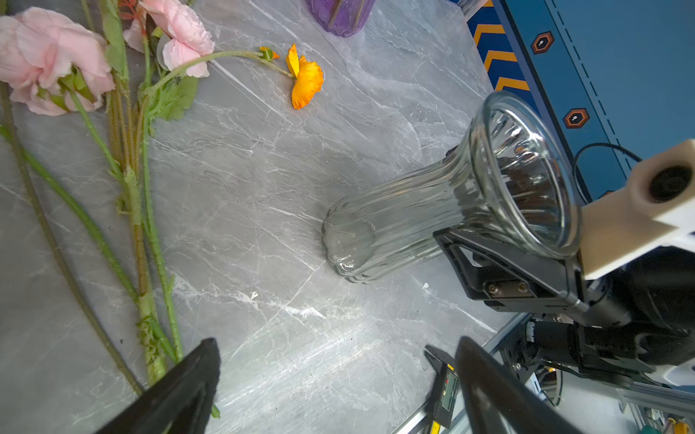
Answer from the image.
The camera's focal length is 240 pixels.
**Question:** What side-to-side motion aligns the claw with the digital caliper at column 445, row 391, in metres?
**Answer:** Something like 0.145 m to the right.

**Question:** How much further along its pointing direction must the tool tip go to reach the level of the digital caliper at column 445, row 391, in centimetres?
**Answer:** 12.6 cm in the pointing direction.

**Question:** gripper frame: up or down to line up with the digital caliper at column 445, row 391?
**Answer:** You'd move down.

